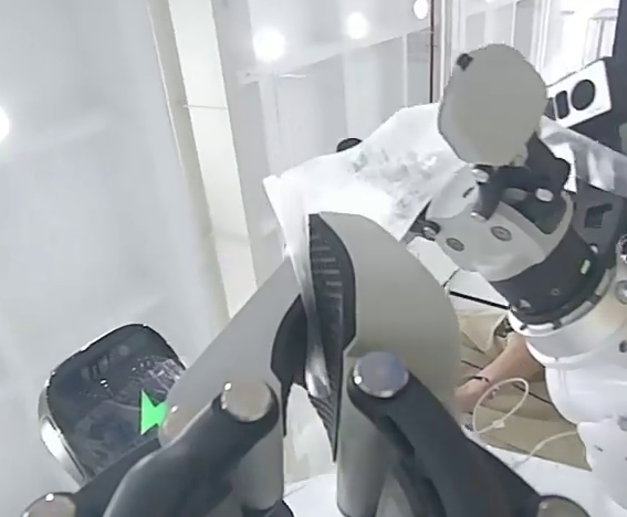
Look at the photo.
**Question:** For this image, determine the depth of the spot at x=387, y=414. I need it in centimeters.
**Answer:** That's 8.1 centimeters.

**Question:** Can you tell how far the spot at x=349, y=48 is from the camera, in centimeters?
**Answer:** Close to 464.2 centimeters.

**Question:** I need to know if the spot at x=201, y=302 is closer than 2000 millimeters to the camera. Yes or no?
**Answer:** no

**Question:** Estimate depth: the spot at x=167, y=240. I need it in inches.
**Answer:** Somewhere near 184.0 inches.

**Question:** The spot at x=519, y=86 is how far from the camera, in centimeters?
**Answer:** It's roughly 23.1 centimeters from the lens.

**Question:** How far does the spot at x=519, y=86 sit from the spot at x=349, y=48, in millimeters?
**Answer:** Estimated: 4740 millimeters.

